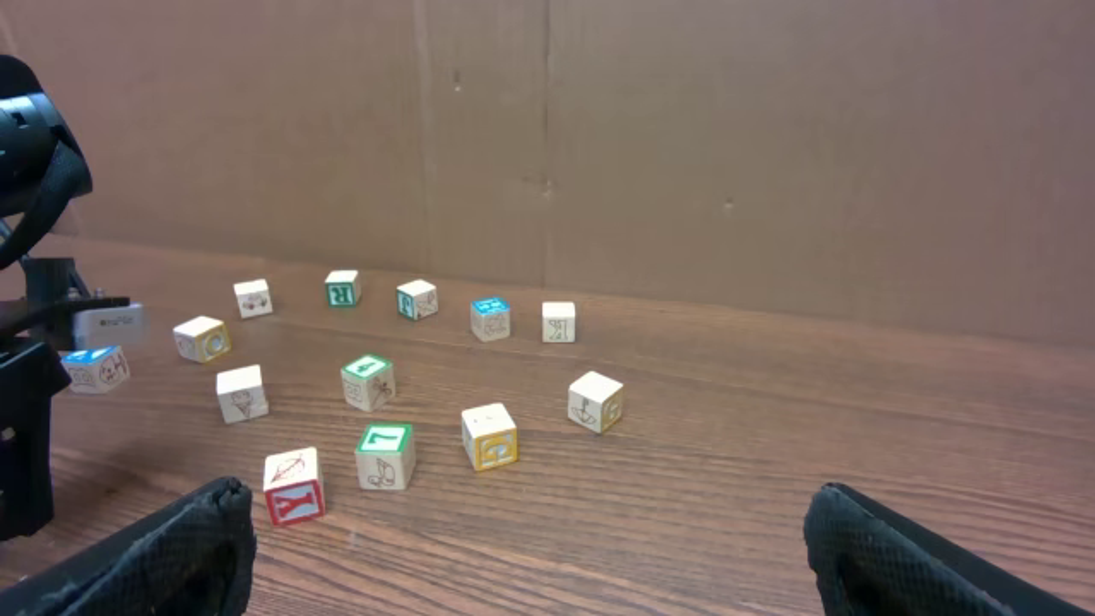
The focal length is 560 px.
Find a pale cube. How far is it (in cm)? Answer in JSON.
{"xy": [385, 447], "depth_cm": 34.4}
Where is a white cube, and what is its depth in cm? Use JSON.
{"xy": [594, 408], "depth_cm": 40.1}
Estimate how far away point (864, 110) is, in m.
0.496
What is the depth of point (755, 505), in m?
0.344
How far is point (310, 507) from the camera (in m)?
0.328
